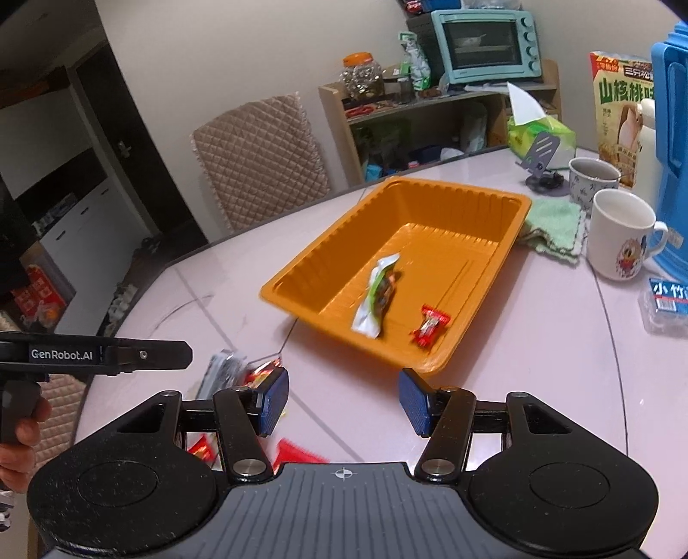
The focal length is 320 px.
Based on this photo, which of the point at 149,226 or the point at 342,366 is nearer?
the point at 342,366

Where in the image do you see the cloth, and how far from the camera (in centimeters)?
(555, 224), 34.2 centimeters

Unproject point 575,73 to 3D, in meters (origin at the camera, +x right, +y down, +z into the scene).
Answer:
(0.848, -0.819, 0.720)

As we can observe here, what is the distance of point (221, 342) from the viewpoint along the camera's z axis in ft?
1.329

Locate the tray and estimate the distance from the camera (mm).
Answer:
(456, 202), 399 mm

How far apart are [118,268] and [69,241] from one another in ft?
1.961

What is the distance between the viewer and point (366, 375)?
310 mm

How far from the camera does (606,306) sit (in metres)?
0.267

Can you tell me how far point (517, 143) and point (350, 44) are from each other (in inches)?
36.23

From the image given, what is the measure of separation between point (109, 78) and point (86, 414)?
3074 millimetres

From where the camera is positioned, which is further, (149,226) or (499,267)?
(149,226)

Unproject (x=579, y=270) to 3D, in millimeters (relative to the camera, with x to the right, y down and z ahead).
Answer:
(286, -32, 313)

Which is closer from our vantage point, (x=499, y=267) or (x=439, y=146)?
(x=499, y=267)

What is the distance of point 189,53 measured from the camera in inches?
35.81

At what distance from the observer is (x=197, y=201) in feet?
4.416

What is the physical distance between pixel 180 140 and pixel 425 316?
52.60 inches

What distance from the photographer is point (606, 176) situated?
13.39 inches

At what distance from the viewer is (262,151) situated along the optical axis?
1053 millimetres

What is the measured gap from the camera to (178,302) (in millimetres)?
509

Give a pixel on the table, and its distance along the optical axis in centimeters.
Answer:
(538, 366), 25.6 centimeters

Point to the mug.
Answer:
(619, 237)
